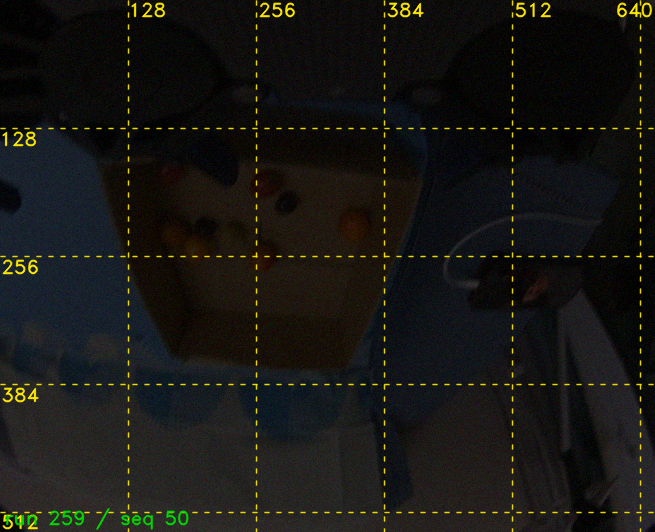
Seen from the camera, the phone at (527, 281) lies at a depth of 28.2 centimeters.
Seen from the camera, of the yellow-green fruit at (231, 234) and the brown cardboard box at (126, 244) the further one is the yellow-green fruit.
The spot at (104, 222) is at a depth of 37.1 centimeters.
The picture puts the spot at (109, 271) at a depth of 44.1 centimeters.
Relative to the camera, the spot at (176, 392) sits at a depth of 63.4 centimeters.
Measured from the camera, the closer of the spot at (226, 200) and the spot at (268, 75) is the spot at (268, 75).
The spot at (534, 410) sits 59.3 centimeters from the camera.
